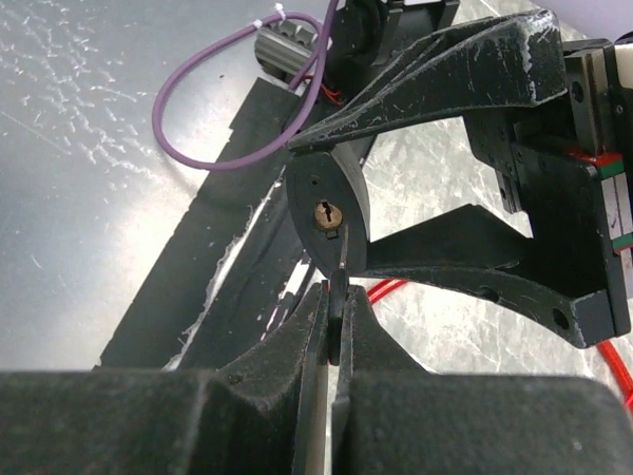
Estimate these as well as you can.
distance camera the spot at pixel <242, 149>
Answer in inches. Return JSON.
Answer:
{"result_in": 17.1}
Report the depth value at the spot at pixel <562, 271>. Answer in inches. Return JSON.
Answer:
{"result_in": 5.9}
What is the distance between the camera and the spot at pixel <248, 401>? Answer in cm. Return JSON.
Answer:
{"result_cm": 4.3}
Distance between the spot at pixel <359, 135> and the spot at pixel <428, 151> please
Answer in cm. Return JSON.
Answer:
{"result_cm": 32.9}
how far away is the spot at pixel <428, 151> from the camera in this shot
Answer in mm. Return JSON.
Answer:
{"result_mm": 483}
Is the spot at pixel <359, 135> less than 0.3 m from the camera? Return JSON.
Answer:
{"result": true}
